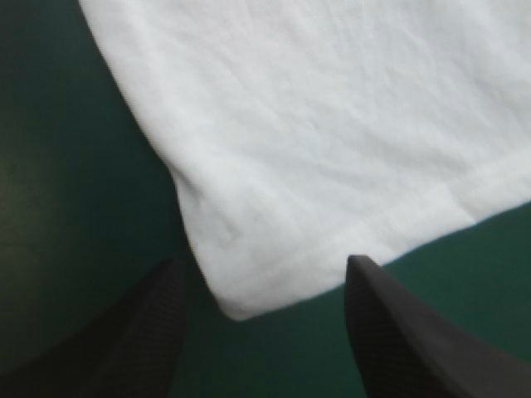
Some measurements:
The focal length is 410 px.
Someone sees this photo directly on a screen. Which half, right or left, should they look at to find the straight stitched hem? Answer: Right.
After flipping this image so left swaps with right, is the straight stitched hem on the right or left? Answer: Left.
